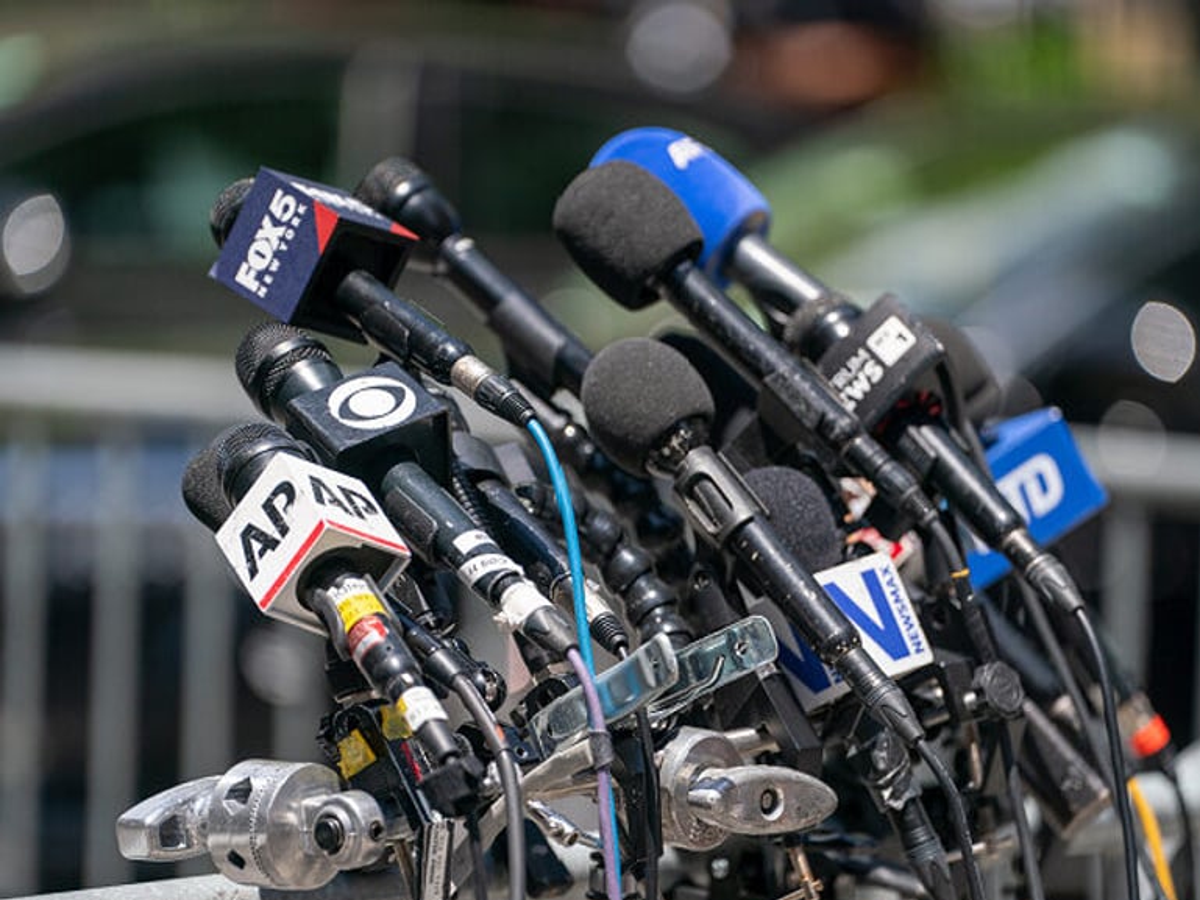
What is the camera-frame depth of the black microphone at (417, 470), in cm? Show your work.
Edges: (242, 341), (576, 645)
Actual size across the view ≈ 22.3 cm
Size in the image = √((576 - 242)² + (645 - 341)²) = 452 px
Focal length ≈ 8260 px
Distance = focal length × actual size / size in the image = 8260 × 22.3 / 452 = 407.5 cm
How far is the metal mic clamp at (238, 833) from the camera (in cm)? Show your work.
Edges: (116, 823), (389, 842)
Actual size across the view ≈ 13.4 cm
Size in the image = √((389 - 116)² + (842 - 823)²) = 274 px
Distance = focal length × actual size / size in the image = 8260 × 13.4 / 274 = 404.0 cm
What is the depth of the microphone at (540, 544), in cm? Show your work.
Edges: (452, 434), (619, 657)
Actual size across the view ≈ 13.9 cm
Size in the image = √((619 - 452)² + (657 - 434)²) = 279 px
Distance = focal length × actual size / size in the image = 8260 × 13.9 / 279 = 411.5 cm
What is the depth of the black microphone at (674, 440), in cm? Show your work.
Edges: (579, 391), (925, 735)
Actual size across the view ≈ 24.5 cm
Size in the image = √((925 - 579)² + (735 - 391)²) = 488 px
Distance = focal length × actual size / size in the image = 8260 × 24.5 / 488 = 414.7 cm
